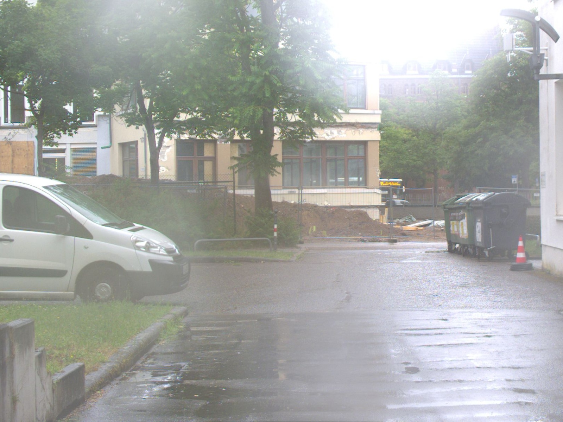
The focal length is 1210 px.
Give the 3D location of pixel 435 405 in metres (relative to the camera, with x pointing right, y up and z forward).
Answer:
(1.17, -1.48, 9.19)

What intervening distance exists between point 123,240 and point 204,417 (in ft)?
24.2

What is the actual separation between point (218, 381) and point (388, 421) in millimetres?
2364

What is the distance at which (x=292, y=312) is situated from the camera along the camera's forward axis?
16003mm

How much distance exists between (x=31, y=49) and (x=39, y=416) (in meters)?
24.4

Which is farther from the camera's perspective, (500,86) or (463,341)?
(500,86)

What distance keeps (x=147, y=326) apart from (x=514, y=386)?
470cm

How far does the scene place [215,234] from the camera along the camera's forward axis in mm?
32763

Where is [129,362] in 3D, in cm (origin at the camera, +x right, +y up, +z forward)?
(-141, -139, 1117)

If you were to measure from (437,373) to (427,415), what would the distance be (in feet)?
6.68

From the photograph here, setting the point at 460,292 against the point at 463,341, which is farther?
the point at 460,292

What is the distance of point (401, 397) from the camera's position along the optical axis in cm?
947

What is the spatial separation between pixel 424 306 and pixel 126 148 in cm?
4972

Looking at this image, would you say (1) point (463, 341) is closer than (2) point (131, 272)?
Yes

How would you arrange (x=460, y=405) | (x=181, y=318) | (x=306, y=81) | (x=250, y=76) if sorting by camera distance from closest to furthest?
(x=460, y=405) → (x=181, y=318) → (x=306, y=81) → (x=250, y=76)

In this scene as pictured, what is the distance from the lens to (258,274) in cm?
2225

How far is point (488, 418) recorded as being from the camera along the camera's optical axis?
848 cm

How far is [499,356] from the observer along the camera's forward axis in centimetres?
1140

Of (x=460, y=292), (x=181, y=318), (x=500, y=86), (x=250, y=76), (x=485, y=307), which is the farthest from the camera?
(x=500, y=86)

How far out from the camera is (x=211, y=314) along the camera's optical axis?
1591 cm

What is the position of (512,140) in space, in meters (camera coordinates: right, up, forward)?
(13.81, 4.20, 71.99)

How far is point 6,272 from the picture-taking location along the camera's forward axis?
1600 centimetres

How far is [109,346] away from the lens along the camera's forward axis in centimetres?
1160
